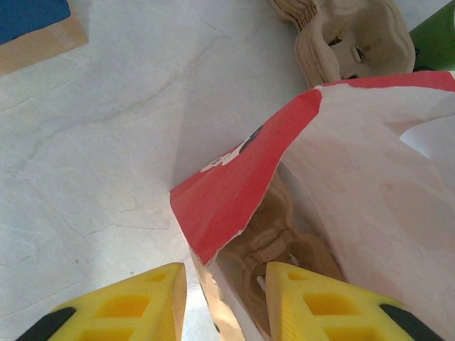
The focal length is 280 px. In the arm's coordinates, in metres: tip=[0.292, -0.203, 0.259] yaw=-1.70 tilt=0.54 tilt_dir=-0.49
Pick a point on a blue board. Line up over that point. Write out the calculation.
Blue board: pixel (23, 17)
Where the gripper would land: (182, 212)
Error right in the picture ≈ -0.146 m
Error up in the picture ≈ 0.185 m
Picture right, in the arm's axes = (cos(yaw), sin(yaw)) = (cos(-1.70), sin(-1.70)) = (-0.129, -0.992)
Picture up, in the arm's axes = (-sin(yaw), cos(yaw)) = (0.992, -0.129)
Move = error right × picture right + error up × picture up = -0.146 × (-0.129, -0.992) + 0.185 × (0.992, -0.129) = (0.202, 0.121) m
Goal = tip + move = (0.292, -0.203) + (0.202, 0.121) = (0.494, -0.082) m
Distance to move = √(0.202² + 0.121²) = 0.235 m
Lined up before the move (within 0.02 m)? 0.235 ≥ 0.02, so no
